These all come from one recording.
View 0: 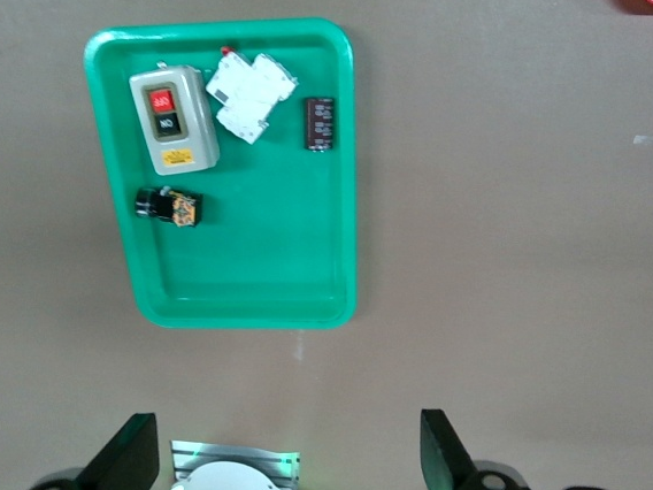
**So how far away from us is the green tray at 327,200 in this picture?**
49.8 cm.

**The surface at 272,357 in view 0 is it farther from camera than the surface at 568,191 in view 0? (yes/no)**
Yes.

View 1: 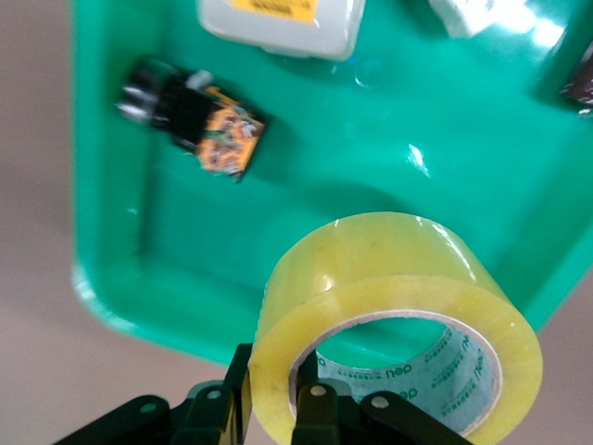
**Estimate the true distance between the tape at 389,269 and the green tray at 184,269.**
16.8 cm.

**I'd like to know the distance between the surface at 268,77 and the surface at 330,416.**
15.4 cm.

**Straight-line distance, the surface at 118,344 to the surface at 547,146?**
31.9 cm.

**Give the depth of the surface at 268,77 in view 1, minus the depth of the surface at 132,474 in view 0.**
5.7 cm.

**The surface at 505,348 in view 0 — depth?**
55.9 cm.

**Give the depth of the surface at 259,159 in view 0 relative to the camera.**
48.4 cm.

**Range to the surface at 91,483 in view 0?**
11.1 cm.

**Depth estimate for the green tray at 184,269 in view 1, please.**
24.7 cm.

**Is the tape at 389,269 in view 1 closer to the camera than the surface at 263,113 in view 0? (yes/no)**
Yes.

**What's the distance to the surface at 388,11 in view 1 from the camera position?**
16.4 cm.

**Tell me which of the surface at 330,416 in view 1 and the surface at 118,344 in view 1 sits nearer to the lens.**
The surface at 330,416 in view 1.

